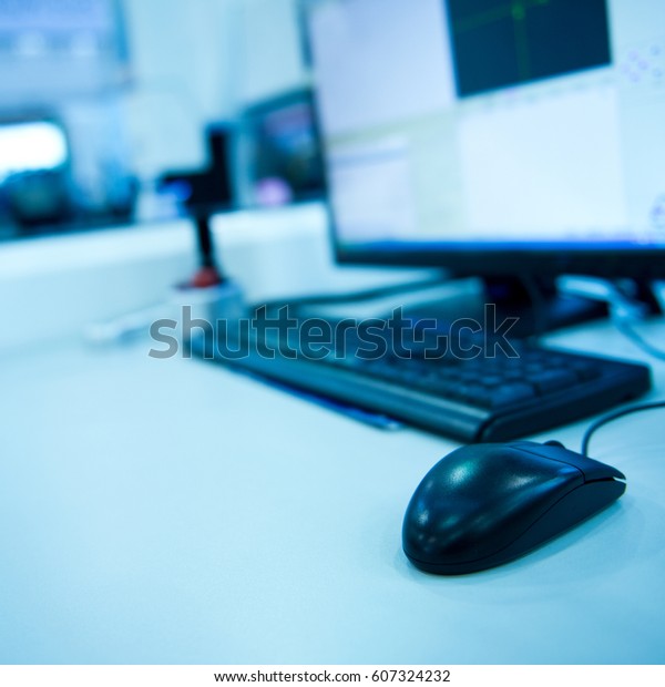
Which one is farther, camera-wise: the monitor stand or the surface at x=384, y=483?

the monitor stand

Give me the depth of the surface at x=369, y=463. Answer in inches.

30 inches

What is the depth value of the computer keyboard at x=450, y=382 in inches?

32 inches

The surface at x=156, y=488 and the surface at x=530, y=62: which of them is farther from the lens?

the surface at x=530, y=62

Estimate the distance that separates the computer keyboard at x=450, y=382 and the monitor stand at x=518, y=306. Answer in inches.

11 inches

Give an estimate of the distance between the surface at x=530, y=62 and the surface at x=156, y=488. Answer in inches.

18 inches

